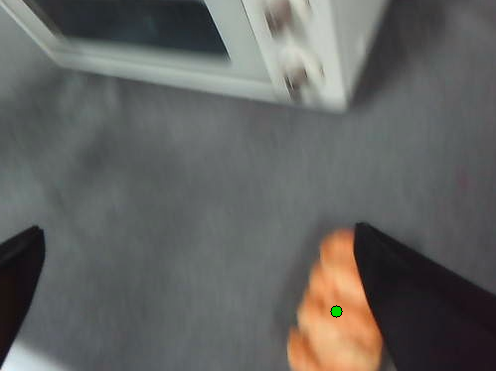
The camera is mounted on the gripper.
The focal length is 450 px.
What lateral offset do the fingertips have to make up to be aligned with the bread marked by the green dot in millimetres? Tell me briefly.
Approximately 87 mm right.
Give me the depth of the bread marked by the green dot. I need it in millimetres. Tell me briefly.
It's 289 mm away.
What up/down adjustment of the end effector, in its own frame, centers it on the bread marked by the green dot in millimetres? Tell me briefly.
About 140 mm down.
